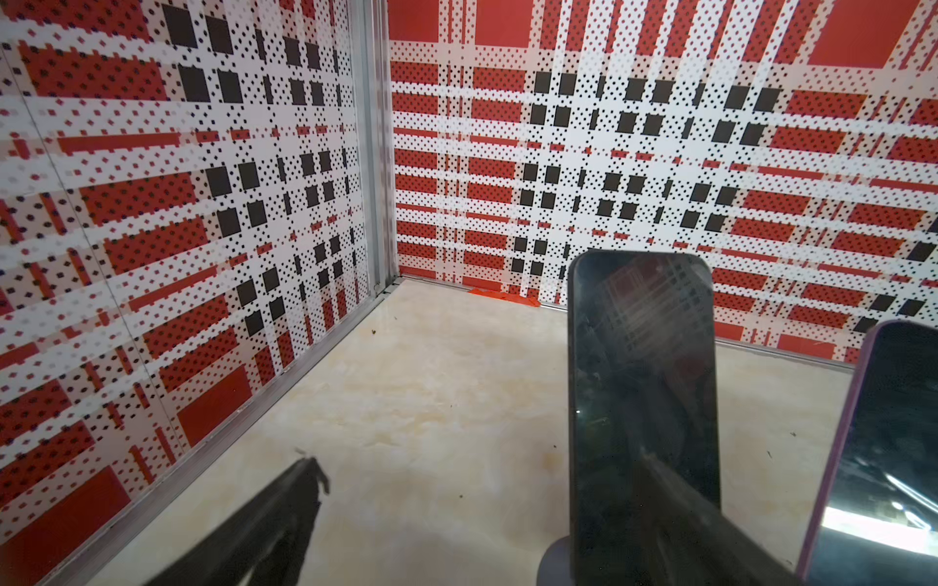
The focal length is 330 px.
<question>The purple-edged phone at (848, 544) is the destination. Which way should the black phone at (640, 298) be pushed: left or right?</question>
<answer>right</answer>
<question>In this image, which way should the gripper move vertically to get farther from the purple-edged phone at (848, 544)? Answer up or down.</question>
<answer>up</answer>
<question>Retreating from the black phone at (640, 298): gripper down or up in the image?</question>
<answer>down</answer>
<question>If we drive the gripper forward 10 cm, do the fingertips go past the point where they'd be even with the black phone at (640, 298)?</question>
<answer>yes</answer>
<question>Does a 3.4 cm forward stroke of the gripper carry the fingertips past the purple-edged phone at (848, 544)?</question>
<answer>yes</answer>
